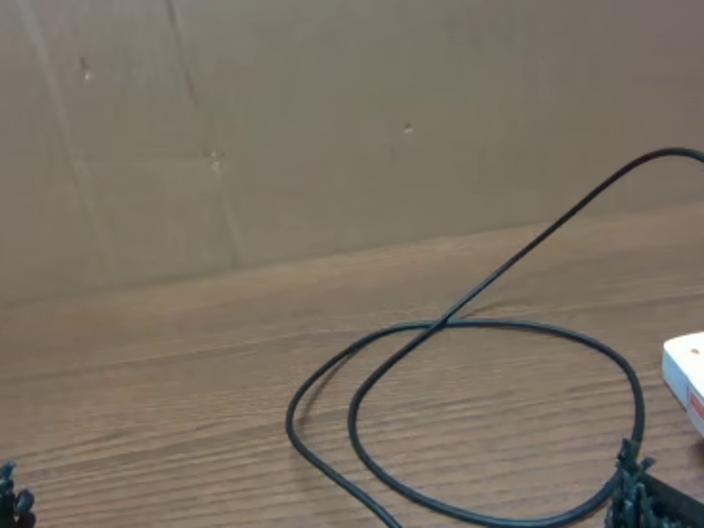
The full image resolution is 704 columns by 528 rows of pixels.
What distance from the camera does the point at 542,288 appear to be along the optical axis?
1.662 feet

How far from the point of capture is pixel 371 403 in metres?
0.41

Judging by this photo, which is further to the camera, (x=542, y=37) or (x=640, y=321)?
(x=542, y=37)

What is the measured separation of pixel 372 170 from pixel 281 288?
0.479 ft

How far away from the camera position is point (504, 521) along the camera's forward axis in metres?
0.31

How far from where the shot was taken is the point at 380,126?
1.948 feet

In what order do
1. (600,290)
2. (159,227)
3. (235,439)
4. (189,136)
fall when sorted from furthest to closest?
(159,227) > (189,136) > (600,290) > (235,439)

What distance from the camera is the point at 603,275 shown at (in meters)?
0.51

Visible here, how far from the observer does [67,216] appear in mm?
642

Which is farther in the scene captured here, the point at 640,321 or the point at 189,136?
the point at 189,136

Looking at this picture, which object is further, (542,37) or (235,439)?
(542,37)

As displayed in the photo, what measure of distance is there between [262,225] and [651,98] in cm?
38.3

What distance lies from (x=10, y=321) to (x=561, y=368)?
1.809 ft

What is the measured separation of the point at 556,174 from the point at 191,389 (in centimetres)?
39.1

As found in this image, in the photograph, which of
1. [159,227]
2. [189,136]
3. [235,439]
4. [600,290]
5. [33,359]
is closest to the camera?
[235,439]

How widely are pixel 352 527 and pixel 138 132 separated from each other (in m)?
0.44

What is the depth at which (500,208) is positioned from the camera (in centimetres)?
62.1

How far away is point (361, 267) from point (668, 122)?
12.18 inches

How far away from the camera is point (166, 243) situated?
2.131ft

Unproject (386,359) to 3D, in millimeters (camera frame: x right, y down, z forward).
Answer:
(24, 70, 454)

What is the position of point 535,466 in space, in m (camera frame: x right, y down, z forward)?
(0.099, 0.110, 0.339)

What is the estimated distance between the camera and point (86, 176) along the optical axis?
24.58 inches

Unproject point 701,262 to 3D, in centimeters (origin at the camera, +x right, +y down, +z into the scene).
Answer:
(27.2, -0.1, 50.0)
